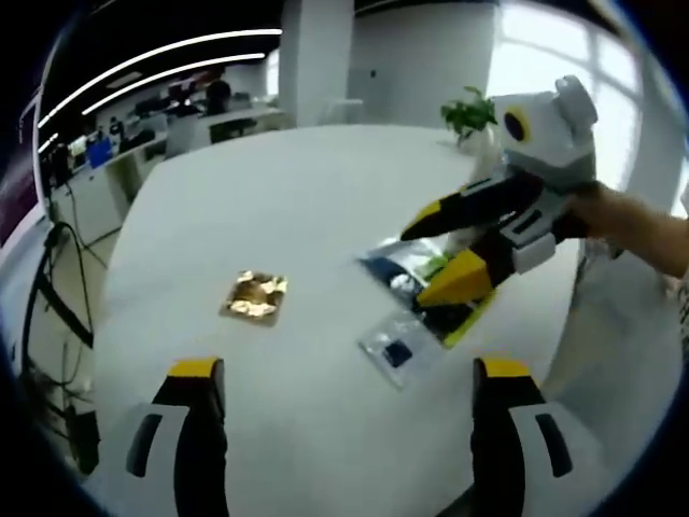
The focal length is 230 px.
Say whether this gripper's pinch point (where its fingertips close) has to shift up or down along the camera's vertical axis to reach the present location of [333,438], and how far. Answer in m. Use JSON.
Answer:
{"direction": "down", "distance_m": 0.087}

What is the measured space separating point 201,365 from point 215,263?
218 millimetres

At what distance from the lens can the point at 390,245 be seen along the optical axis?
311 mm

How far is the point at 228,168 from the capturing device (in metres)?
0.53

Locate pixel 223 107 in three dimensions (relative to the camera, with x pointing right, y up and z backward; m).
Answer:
(-1.862, 2.222, -2.454)

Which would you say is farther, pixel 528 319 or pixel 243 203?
pixel 243 203

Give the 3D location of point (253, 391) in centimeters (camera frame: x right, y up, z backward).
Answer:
(-8.0, -11.2, -15.6)

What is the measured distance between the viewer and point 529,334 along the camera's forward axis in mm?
205

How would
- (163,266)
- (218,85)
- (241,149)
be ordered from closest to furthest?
(163,266) < (241,149) < (218,85)

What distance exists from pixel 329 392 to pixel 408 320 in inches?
4.21

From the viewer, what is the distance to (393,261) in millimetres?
284

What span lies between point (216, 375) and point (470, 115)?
1141 mm

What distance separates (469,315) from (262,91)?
207.65 inches

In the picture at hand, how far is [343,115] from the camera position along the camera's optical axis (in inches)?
45.38

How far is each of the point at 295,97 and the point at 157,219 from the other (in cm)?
261.8

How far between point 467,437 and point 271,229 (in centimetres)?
34.9

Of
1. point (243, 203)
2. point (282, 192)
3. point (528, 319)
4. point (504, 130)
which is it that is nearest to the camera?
point (504, 130)

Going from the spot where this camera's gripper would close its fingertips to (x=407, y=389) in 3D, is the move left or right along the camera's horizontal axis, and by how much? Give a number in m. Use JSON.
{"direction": "right", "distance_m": 0.052}

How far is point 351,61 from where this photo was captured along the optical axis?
8.748ft

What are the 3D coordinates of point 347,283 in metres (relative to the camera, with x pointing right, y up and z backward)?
(-0.003, -0.029, -0.257)

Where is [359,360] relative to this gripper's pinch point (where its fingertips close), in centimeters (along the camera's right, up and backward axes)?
(1.1, -4.0, -6.5)

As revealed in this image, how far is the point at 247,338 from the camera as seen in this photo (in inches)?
7.62

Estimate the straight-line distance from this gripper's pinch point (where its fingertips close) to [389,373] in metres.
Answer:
0.08

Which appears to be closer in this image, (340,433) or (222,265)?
(340,433)

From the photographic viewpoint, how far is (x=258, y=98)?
3.63 metres

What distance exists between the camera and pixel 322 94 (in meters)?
2.33

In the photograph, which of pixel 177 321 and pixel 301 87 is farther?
pixel 301 87
